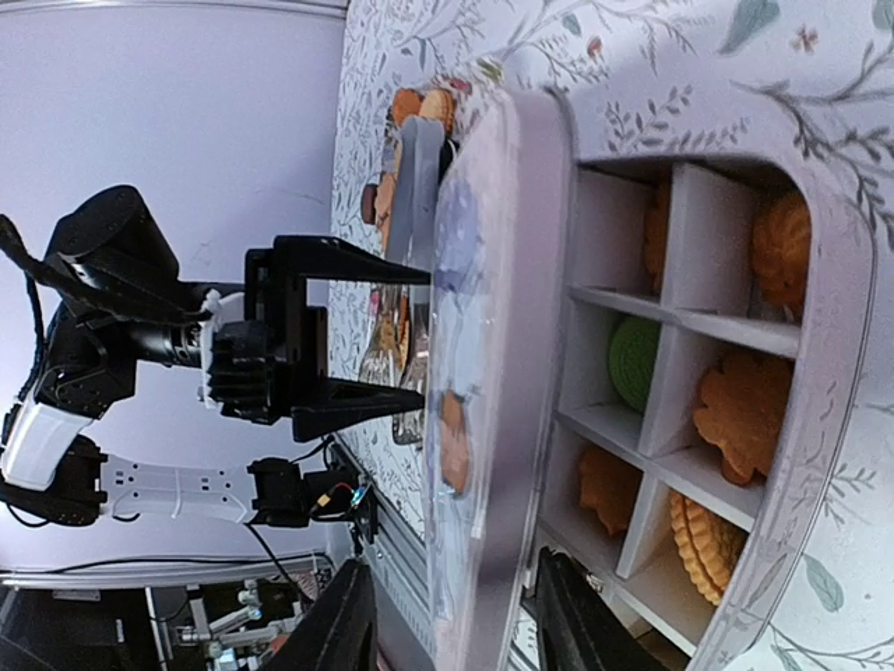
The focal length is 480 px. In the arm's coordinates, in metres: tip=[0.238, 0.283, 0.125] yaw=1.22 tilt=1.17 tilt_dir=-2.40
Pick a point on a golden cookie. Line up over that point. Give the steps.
Golden cookie: pixel (743, 394)
Where the gripper would land: (679, 502)
Offset right in the image ≈ 0.011 m
Offset up in the image ≈ 0.032 m
Image right, in the arm's axes = (cos(yaw), sin(yaw)) = (cos(1.22), sin(1.22)) = (0.344, 0.939)
Image up, in the arm's axes = (-sin(yaw), cos(yaw)) = (-0.939, 0.344)
Move = offset right · image right + offset up · image up = 0.011 · (0.344, 0.939) + 0.032 · (-0.939, 0.344) = (-0.026, 0.021) m
Goal = tip + move = (0.238, 0.283) + (-0.026, 0.021) = (0.212, 0.304) m
Distance to move = √((-0.026)² + 0.021²) = 0.033 m
Already lined up (within 0.02 m)? 0.033 ≥ 0.02, so no
